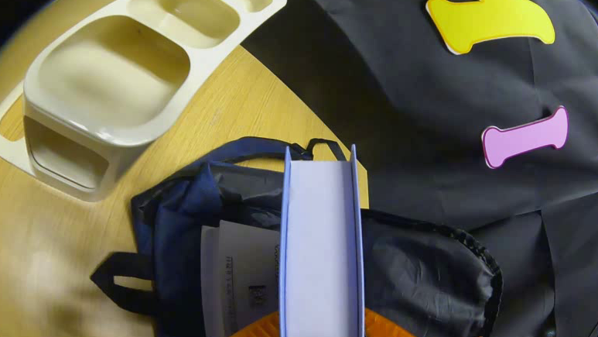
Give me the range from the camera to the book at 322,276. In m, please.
about 0.102 metres
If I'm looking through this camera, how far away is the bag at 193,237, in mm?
about 202 millimetres
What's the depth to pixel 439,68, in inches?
about 14.8 inches
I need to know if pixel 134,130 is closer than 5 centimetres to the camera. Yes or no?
no
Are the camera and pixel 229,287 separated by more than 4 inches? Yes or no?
yes
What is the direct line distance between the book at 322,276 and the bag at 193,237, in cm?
about 14.8 centimetres
